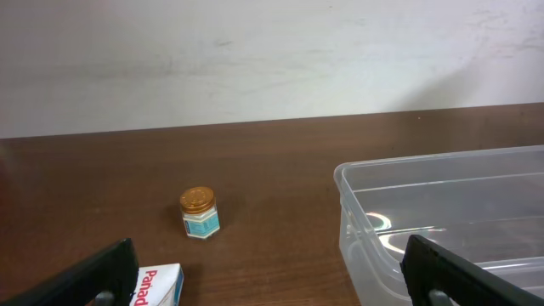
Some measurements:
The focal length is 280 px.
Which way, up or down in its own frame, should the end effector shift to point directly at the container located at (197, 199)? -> Down.
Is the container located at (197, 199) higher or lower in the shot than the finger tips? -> Higher.
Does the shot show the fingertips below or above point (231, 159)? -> Below.
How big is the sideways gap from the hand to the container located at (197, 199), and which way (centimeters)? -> Left by 8.4 centimeters.
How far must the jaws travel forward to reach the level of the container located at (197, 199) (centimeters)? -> 18.4 centimeters.
